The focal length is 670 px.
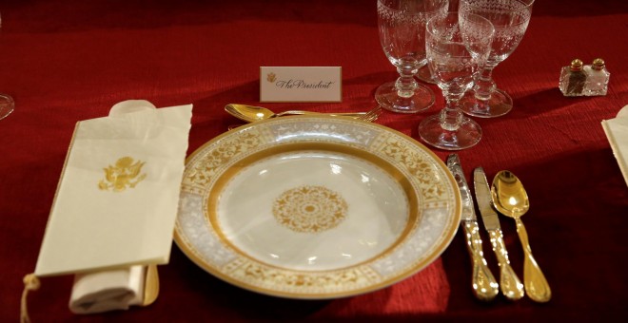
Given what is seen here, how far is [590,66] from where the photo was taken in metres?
0.98

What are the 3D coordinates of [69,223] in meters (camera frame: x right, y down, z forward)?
(-0.24, 0.06, 0.65)

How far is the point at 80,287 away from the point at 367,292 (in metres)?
0.26

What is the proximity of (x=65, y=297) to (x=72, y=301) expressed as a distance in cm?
7

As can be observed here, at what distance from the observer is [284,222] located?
73 centimetres

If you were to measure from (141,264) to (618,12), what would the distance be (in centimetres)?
102

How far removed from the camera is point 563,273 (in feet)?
2.25

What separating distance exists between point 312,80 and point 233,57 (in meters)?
0.19

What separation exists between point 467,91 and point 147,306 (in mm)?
574

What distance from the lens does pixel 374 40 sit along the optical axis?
114 centimetres

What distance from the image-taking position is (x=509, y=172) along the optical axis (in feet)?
2.61

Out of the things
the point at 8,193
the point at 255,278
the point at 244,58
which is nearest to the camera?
the point at 255,278

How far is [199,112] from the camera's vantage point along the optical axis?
0.94 m

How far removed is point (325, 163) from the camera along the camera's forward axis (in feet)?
2.64

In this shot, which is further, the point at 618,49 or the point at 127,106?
the point at 618,49

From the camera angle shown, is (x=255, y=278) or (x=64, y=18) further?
(x=64, y=18)

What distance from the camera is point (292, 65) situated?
1.08 m

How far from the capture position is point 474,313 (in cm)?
64

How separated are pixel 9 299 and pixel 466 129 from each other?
589mm

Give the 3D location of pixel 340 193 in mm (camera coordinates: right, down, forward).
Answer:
(30, 36, 765)

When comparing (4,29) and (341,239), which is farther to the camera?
(4,29)

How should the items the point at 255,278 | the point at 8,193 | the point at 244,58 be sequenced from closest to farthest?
the point at 255,278 → the point at 8,193 → the point at 244,58

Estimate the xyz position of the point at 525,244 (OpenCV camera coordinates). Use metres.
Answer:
(0.22, 0.09, 0.70)
